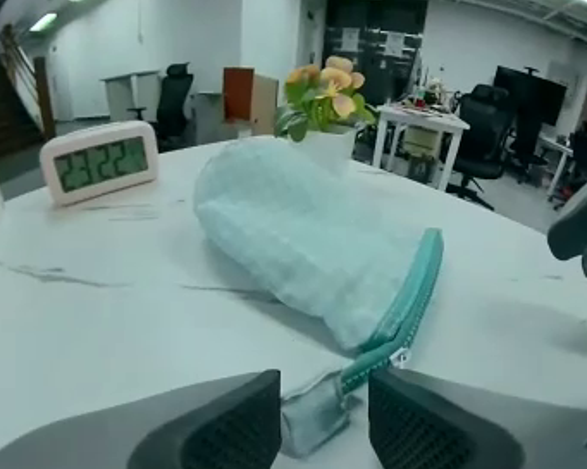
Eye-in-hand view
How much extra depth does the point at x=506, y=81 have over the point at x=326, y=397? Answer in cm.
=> 262.4
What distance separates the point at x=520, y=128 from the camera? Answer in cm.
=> 277.8
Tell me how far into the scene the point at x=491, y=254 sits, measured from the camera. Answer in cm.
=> 20.0
